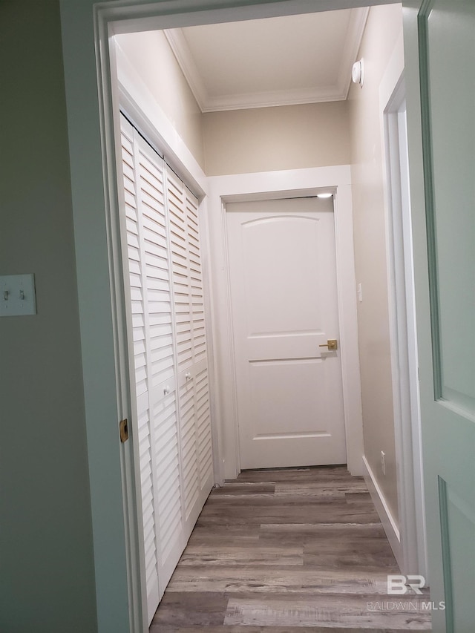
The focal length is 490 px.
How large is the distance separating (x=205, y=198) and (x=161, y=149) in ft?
3.35

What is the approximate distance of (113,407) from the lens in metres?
1.21

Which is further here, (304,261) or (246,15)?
(304,261)

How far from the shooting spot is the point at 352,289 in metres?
3.39

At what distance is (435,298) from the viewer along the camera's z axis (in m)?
1.07

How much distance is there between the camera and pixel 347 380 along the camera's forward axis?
11.2 ft

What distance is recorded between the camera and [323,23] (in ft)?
8.52

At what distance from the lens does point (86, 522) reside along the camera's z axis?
125cm

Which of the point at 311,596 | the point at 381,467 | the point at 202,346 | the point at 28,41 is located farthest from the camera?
the point at 202,346

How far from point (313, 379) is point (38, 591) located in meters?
2.59

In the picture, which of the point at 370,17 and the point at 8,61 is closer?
the point at 8,61

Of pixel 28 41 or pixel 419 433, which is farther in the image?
pixel 419 433

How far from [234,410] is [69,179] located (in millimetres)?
2581

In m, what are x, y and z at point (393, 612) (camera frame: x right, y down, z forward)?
(0.60, 1.14, 1.90)

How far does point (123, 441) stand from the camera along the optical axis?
1.23 metres

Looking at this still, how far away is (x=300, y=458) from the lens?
12.0ft

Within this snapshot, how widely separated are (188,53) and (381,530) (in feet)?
9.11

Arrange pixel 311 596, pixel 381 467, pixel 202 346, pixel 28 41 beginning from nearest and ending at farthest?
pixel 28 41, pixel 311 596, pixel 381 467, pixel 202 346

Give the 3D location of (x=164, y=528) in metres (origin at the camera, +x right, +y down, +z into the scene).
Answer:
(-0.32, 0.92, 2.14)

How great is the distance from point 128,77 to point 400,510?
204cm

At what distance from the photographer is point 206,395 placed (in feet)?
10.6

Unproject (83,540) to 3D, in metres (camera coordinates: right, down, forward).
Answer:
(-0.39, 0.57, 1.25)

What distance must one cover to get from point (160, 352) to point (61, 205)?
1.09m
